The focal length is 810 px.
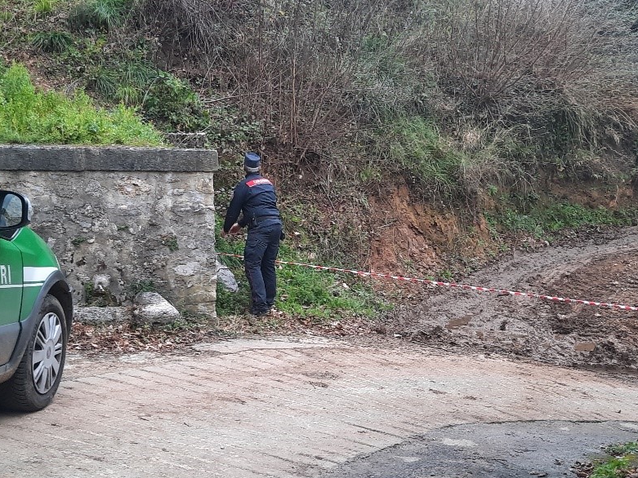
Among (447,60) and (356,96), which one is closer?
(356,96)

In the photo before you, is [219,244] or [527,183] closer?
[219,244]

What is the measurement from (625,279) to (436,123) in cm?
473

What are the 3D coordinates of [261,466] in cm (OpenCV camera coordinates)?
(-30, 121, 426)

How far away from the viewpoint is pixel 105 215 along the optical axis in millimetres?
8115

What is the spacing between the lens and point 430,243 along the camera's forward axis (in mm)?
14428

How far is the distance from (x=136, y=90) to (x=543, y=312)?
6.81m

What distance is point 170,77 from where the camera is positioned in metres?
12.8

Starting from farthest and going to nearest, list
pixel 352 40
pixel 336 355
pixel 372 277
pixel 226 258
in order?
pixel 352 40 → pixel 372 277 → pixel 226 258 → pixel 336 355

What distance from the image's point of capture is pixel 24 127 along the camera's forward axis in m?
8.23

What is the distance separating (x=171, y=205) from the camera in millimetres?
8321

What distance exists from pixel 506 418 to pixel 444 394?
722mm

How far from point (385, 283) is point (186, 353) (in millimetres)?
5512

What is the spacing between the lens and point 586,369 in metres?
8.71

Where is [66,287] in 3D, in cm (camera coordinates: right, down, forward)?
(-168, 32, 525)

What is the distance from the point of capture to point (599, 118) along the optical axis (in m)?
18.1

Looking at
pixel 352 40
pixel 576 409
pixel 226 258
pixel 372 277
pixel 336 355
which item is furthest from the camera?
pixel 352 40

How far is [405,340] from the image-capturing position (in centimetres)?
934

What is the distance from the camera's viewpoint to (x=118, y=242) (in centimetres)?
821

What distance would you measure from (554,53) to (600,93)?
1.56m

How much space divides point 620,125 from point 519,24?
336cm

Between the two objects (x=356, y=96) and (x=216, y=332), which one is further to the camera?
(x=356, y=96)

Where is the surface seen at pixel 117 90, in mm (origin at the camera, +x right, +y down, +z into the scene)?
(-3108, -2298, 12224)
